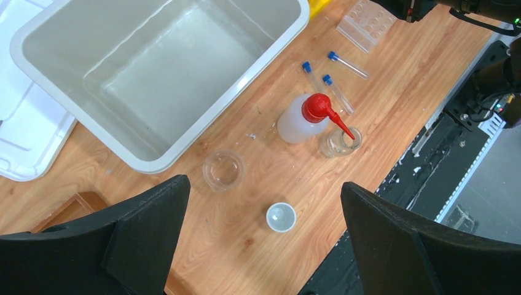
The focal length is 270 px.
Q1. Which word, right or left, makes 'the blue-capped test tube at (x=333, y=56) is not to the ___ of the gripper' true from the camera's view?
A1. Left

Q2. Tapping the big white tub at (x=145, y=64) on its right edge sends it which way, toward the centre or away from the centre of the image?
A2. Away from the centre

